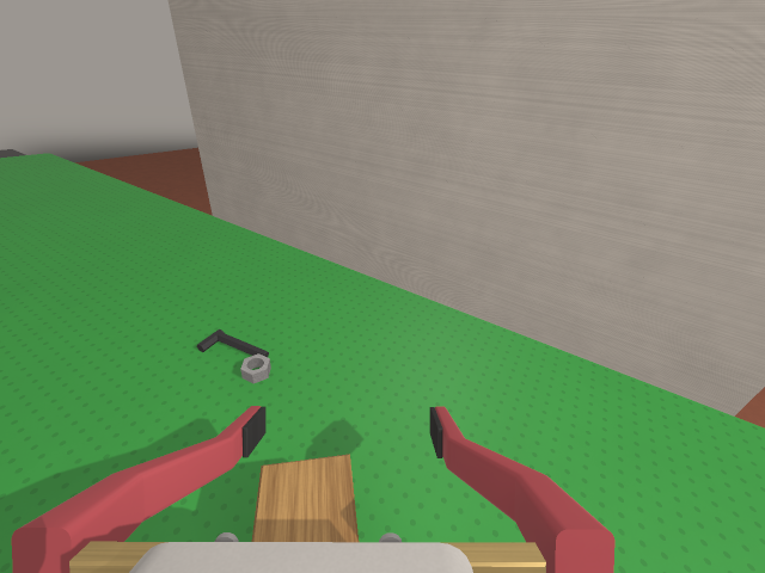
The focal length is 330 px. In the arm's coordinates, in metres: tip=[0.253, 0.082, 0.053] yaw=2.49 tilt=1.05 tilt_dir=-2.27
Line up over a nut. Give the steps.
Nut: at (254, 364)
Going straight down, the gripper lands at: (346, 467)
Offset right in the image ≈ -0.066 m
Offset up in the image ≈ 0.064 m
Image right, in the arm's axes = (cos(yaw), sin(yaw)) = (cos(2.49), sin(2.49)) = (-0.795, 0.606)
Image up, in the arm's axes = (-sin(yaw), cos(yaw)) = (-0.606, -0.795)
Move = offset right * image right + offset up * image up = -0.066 * (-0.795, 0.606) + 0.064 * (-0.606, -0.795) = (0.014, -0.091) m
Target = tip + move = (0.253, 0.082) + (0.014, -0.091) = (0.267, -0.009) m
Length of the move = sqrt(0.014^2 + (-0.091)^2) = 0.092 m
Lined up before moving (within 0.02 m)? 0.092 >= 0.02, so no
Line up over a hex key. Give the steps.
Hex key: at (230, 342)
Going straight down, the gripper lands at: (346, 467)
Offset right in the image ≈ -0.089 m
Offset up in the image ≈ 0.082 m
Image right, in the arm's axes = (cos(yaw), sin(yaw)) = (cos(2.49), sin(2.49)) = (-0.795, 0.606)
Image up, in the arm's axes = (-sin(yaw), cos(yaw)) = (-0.606, -0.795)
Move = offset right * image right + offset up * image up = -0.089 * (-0.795, 0.606) + 0.082 * (-0.606, -0.795) = (0.021, -0.119) m
Target = tip + move = (0.253, 0.082) + (0.021, -0.119) = (0.274, -0.037) m
Length of the move = sqrt(0.021^2 + (-0.119)^2) = 0.121 m
Lined up before moving (within 0.02 m)? 0.121 >= 0.02, so no
